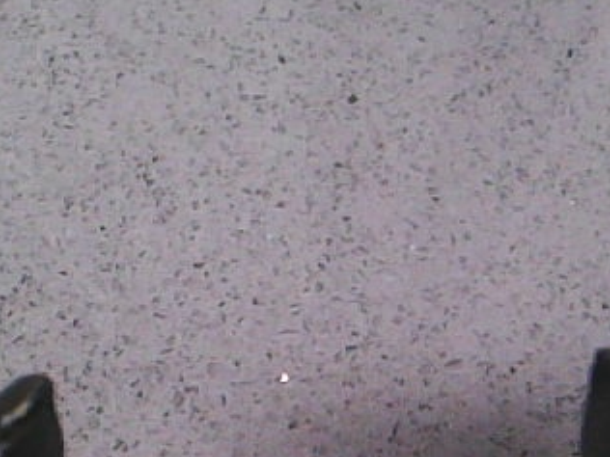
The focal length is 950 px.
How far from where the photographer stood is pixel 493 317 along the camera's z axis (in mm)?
266

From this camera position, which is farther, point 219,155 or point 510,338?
point 219,155

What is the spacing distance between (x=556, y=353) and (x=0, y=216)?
161mm

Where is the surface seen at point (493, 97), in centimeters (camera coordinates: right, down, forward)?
(5.9, -4.1, 29.7)

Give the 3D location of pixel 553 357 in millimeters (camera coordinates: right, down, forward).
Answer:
(68, 35, 262)

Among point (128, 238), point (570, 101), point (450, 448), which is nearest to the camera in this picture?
point (450, 448)

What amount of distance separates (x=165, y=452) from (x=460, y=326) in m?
0.09

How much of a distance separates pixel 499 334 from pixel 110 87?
0.457 feet

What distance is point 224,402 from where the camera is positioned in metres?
0.25

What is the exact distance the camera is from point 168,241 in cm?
27.4

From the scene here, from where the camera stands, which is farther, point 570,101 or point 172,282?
point 570,101

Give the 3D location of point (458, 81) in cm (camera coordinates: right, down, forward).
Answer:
(4.9, -4.7, 29.9)

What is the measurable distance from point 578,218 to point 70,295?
0.484 feet

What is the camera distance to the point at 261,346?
0.26 m

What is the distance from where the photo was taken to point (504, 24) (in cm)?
30.9

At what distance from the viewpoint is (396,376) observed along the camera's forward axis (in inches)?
10.17

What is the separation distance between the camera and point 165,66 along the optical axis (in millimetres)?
300

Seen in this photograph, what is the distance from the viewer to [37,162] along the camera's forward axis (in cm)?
28.4

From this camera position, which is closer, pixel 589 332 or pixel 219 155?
pixel 589 332

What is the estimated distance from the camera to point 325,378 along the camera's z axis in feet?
0.84

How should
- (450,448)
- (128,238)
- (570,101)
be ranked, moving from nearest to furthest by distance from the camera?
(450,448) → (128,238) → (570,101)

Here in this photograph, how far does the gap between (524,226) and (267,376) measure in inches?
3.42
